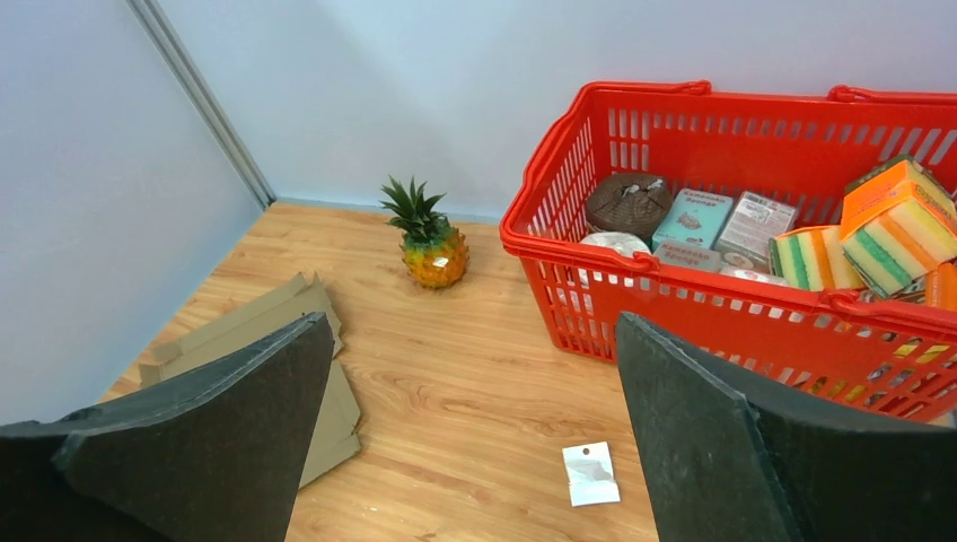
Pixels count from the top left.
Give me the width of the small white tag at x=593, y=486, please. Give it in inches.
Close to 1.9 inches.

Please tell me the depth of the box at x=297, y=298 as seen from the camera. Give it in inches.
I'd say 32.5 inches.

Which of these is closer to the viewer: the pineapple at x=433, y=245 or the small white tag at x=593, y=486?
The small white tag is closer to the camera.

